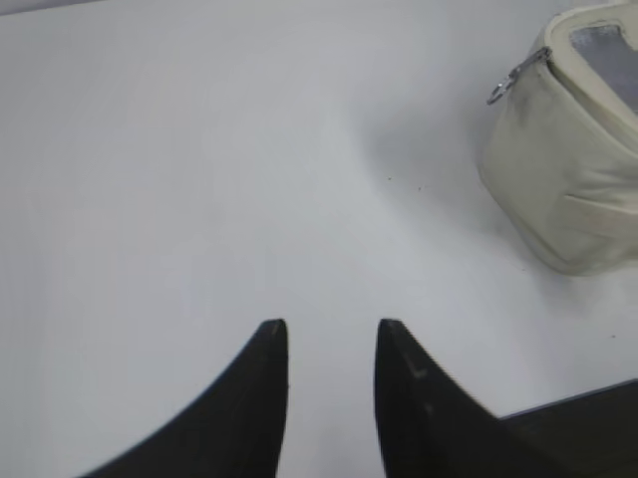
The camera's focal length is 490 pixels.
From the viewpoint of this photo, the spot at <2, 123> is 481 mm away.
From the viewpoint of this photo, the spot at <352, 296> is 388 mm away.
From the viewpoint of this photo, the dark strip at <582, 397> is 345 mm away.
